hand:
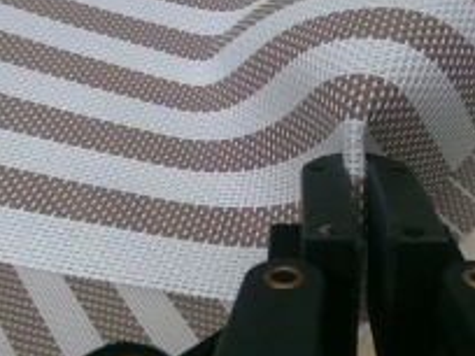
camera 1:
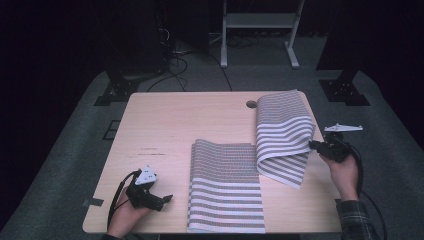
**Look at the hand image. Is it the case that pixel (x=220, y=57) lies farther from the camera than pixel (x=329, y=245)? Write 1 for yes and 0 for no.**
1

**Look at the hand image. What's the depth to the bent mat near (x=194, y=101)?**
Close to 7.5 inches.

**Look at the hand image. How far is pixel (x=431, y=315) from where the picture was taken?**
Approximately 2.9 inches.

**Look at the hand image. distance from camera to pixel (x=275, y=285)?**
I'd say 2.7 inches.

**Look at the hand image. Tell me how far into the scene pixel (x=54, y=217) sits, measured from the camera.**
Its depth is about 6.8 inches.

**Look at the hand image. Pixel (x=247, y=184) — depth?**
The camera is 6.6 inches from pixel (x=247, y=184).

